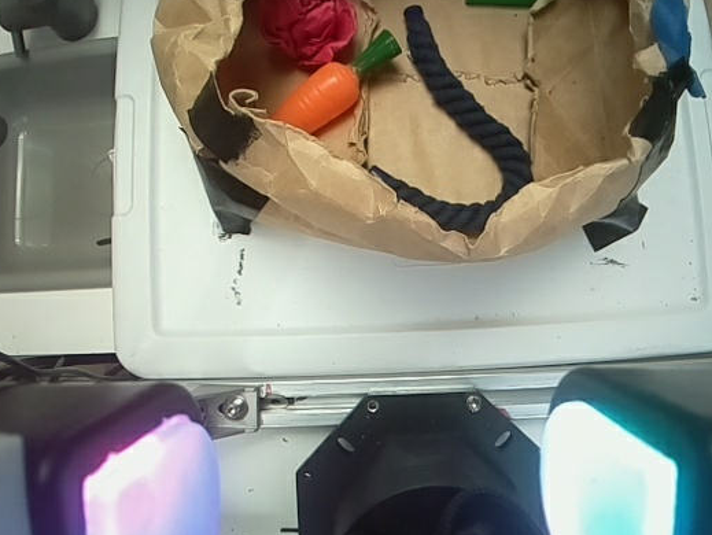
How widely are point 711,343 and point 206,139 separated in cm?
31.0

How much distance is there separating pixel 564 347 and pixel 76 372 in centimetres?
32.3

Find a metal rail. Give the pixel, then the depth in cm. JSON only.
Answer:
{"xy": [320, 401], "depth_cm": 28.1}

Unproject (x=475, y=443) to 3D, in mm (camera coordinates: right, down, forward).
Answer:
(67, 99, 253)

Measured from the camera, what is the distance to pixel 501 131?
0.267 m

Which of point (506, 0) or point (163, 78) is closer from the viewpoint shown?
point (163, 78)

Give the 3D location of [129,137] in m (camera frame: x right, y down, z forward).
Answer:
(-0.151, -0.086, 0.294)

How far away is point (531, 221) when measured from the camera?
0.529ft

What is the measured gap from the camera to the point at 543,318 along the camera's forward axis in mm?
274

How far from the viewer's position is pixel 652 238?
0.273m

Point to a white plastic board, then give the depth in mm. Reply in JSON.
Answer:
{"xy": [427, 313], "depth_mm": 278}

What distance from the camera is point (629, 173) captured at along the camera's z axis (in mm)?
165

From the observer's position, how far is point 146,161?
0.960 feet

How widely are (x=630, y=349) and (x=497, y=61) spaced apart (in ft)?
0.653

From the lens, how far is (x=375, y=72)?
0.933ft

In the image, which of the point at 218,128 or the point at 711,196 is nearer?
the point at 218,128

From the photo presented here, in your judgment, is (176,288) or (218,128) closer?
(218,128)

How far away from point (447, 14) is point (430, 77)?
0.176ft

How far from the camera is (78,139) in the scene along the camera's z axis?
1.193 feet
